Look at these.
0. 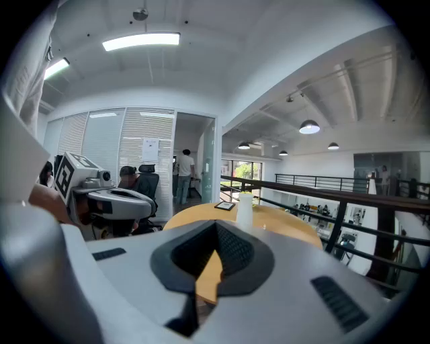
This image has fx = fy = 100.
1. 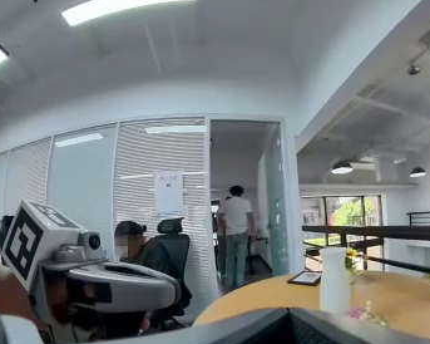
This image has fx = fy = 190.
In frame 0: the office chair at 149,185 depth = 1.33 m
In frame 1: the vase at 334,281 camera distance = 0.34 m
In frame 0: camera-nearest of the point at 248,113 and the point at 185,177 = the point at 248,113
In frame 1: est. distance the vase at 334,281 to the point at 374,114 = 4.35 m
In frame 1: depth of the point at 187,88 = 2.32 m
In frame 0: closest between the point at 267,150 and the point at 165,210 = the point at 165,210
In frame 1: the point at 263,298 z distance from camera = 0.61 m
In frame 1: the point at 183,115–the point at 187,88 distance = 0.36 m
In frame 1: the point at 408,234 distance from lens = 0.56 m
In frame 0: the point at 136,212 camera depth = 0.11 m
